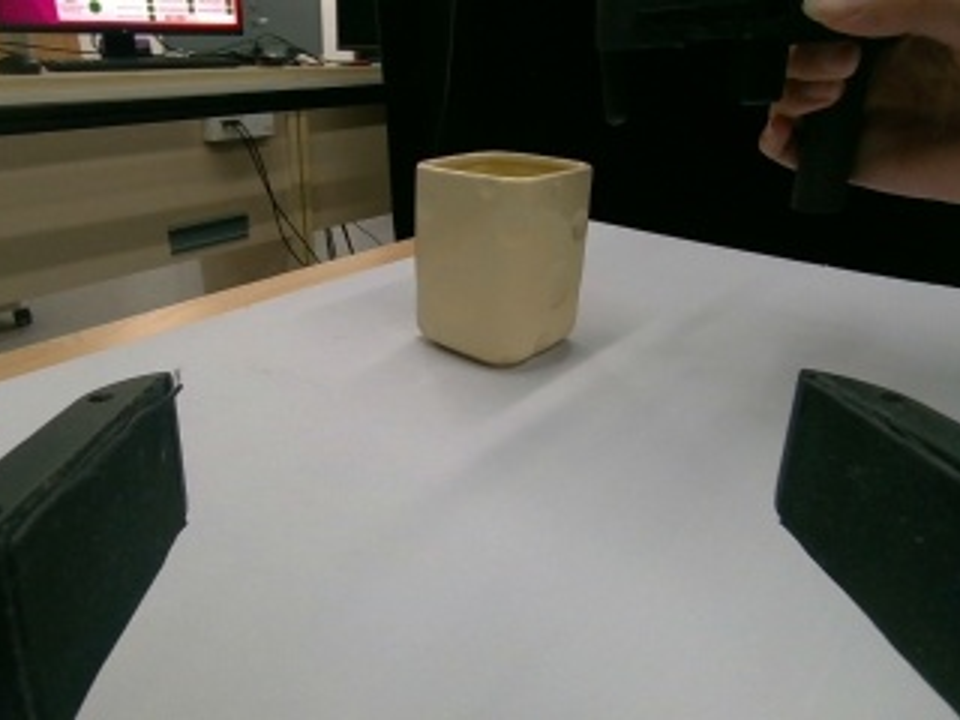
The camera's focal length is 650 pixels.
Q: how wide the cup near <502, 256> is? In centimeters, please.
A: That'd be about 9.8 cm.
